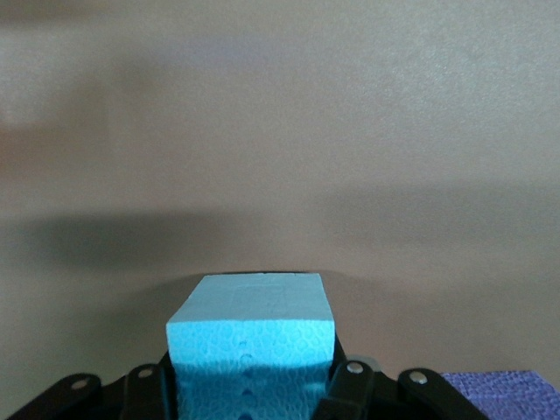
Question: What's the range from the camera to the block at (253, 336)?
Answer: 12.6 cm

Question: Estimate how far from the lens the spot at pixel (274, 229) is.
Answer: 18.9 cm

Question: How far away from the viewer does the spot at pixel (385, 403) sit?
Answer: 10.2 cm

